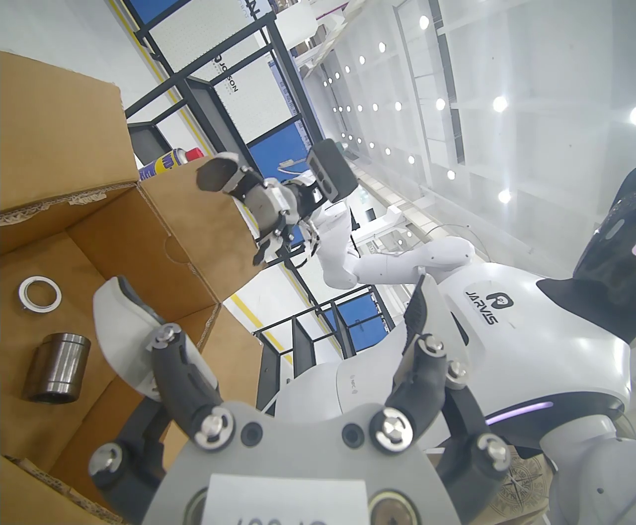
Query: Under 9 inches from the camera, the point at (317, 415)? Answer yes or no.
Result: No.
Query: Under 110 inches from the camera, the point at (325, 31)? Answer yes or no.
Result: No.
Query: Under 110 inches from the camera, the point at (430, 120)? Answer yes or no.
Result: No.
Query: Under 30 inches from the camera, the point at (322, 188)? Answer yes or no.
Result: Yes.
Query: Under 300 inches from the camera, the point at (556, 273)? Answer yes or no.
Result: Yes.
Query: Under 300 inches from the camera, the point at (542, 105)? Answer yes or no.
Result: Yes.
